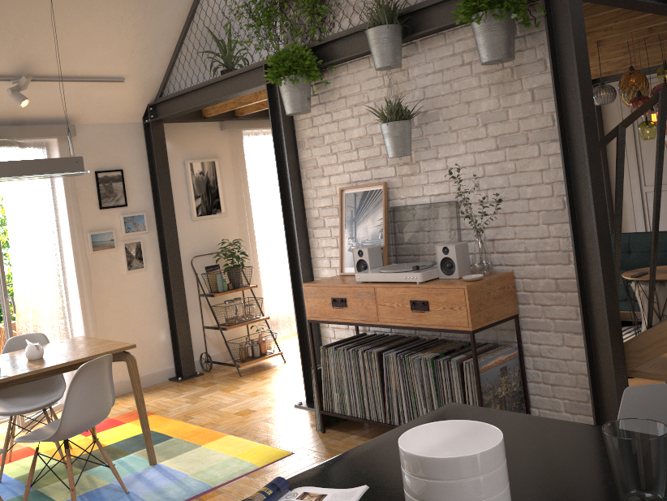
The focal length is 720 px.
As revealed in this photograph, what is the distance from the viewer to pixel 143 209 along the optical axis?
6.47 meters

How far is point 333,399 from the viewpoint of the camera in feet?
14.9

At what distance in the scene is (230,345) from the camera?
7098 mm

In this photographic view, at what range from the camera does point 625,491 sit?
123cm

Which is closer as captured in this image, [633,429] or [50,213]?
[633,429]

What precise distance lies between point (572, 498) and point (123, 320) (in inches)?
216

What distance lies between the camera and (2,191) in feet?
18.0

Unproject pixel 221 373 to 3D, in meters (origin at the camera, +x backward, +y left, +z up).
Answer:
(-6.60, 1.02, -1.12)

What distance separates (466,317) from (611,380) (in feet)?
2.49

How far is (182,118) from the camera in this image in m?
6.65

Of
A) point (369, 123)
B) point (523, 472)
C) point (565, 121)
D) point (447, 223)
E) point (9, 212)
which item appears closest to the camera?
point (523, 472)

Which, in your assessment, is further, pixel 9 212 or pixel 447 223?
pixel 9 212

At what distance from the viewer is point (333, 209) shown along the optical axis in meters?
4.95

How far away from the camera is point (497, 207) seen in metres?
4.00

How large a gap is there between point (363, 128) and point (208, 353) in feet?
10.5

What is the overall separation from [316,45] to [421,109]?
92 cm

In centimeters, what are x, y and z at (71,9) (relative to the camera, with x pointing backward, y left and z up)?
(-514, 193, 177)

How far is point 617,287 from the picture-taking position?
3.80 meters

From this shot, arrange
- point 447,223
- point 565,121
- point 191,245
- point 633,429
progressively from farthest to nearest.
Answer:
point 191,245 → point 447,223 → point 565,121 → point 633,429

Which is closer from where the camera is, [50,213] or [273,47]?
[273,47]

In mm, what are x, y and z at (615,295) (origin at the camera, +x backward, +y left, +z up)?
(-3608, -1385, -216)

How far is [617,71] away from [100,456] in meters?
6.28

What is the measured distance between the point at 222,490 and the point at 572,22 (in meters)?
2.99
